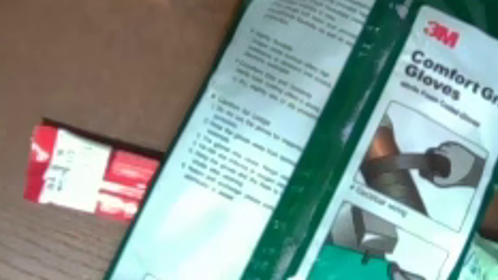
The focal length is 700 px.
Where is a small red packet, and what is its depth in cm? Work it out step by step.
Location: (92, 172)
Edge pixels: (28, 158), (145, 192)
Span in pixels = √((145 - 28)² + (192 - 158)²) = 122 px
Physical span ≈ 5.3 cm
Depth = focal length · physical span / span in pixels = 700 · 5.3 / 122 = 30.4 cm
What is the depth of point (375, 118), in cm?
30.0
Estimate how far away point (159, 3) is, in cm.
32.1
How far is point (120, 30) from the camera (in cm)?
31.8
